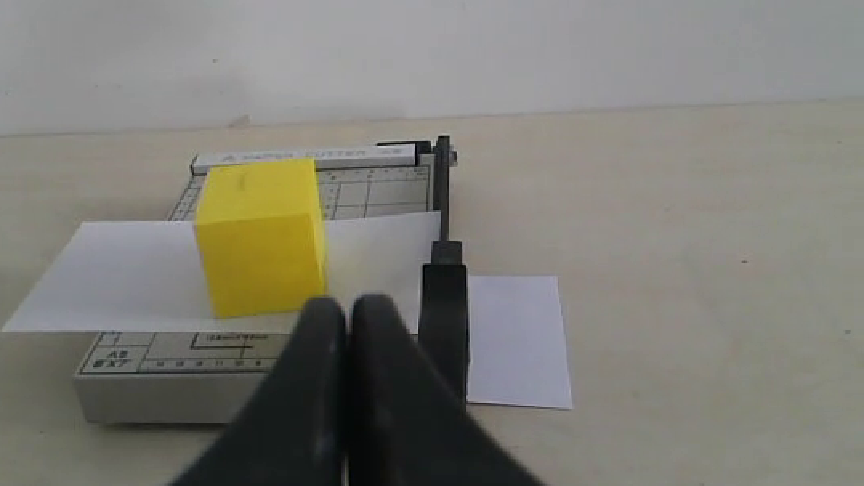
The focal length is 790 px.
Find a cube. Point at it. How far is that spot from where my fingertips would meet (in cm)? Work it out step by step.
Where the fingertips would meet: pixel (347, 351), depth ≈ 12.0 cm
Cube: pixel (260, 230), depth ≈ 39.2 cm
Ahead = object depth - fingertip depth = 39.2 - 12.0 = 27.2 cm
Right of the fingertips ≈ -4.5 cm
Down from the fingertips ≈ 1.2 cm
Distance = sqrt(ahead^2 + right^2 + down^2) = sqrt(27.2^2 + (-4.5)^2 + 1.2^2) = 27.6 cm
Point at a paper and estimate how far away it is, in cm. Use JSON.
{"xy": [127, 278], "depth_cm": 46.1}
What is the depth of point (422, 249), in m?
0.450
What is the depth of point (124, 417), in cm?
39.9
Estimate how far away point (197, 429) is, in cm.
40.0
